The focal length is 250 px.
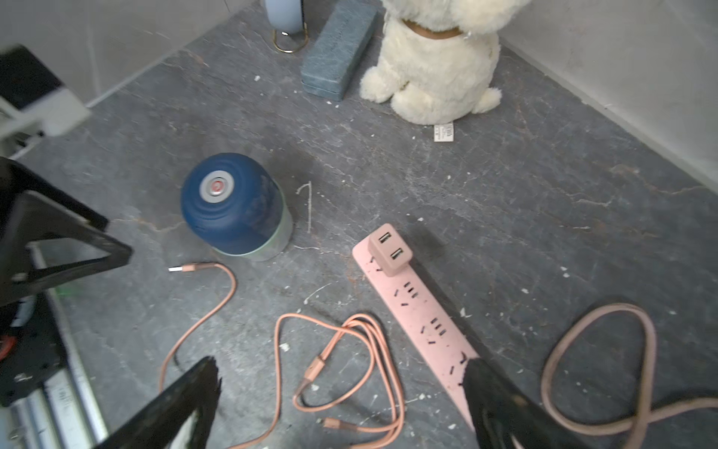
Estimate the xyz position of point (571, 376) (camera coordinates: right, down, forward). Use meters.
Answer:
(0.239, 0.148, 0.265)

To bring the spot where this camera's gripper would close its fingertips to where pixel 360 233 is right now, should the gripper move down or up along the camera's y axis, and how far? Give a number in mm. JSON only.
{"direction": "up", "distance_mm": 41}

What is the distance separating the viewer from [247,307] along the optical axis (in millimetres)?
299

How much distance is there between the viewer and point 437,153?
0.347m

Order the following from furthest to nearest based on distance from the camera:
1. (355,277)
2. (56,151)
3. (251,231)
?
(56,151) > (355,277) > (251,231)

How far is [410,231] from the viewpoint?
317mm

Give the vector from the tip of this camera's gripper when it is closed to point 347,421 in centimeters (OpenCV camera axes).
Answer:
(0.1, 14.0, 16.6)

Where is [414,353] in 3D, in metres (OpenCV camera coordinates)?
(0.076, 0.132, 0.277)

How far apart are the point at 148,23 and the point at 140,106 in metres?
0.175

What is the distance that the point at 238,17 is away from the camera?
44.6 centimetres

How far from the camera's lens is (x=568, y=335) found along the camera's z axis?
0.271 metres

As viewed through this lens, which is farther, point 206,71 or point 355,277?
point 206,71

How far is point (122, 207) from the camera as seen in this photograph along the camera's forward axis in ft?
1.132

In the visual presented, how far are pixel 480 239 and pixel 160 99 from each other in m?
0.510

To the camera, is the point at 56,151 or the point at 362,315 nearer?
the point at 362,315

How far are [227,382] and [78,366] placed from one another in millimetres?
345

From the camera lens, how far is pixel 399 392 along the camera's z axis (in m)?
0.260

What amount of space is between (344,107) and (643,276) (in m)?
0.419

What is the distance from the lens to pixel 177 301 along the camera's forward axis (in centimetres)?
30.4

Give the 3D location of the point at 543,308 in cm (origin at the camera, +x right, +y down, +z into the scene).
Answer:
(22.6, 8.8, 28.5)

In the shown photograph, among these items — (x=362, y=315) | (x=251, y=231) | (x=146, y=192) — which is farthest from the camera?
(x=146, y=192)

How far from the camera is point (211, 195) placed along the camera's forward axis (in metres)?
0.216

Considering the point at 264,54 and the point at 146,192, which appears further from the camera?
the point at 264,54

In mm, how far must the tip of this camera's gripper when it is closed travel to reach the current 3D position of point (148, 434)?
60

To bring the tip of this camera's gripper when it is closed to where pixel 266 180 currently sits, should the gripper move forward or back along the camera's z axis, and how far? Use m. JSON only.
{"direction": "forward", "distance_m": 0.135}

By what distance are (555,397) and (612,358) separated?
7.7cm

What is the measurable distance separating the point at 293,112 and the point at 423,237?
25.3cm
